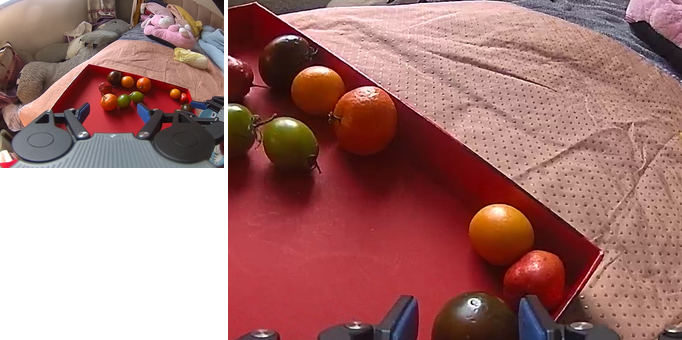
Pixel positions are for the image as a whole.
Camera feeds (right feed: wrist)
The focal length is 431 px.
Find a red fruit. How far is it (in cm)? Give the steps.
Position in the image: (534, 277)
Endpoints: (504, 276), (565, 282)
Span in the image = √((565 − 504)² + (282 − 276)²) = 61 px
Actual span ≈ 2.9 cm
Depth = focal length × actual span / span in the image = 431 × 2.9 / 61 = 20.5 cm
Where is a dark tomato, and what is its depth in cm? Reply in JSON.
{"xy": [474, 338], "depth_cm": 13.5}
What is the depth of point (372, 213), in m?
0.223
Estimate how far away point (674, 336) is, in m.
0.087
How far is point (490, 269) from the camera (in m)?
0.217
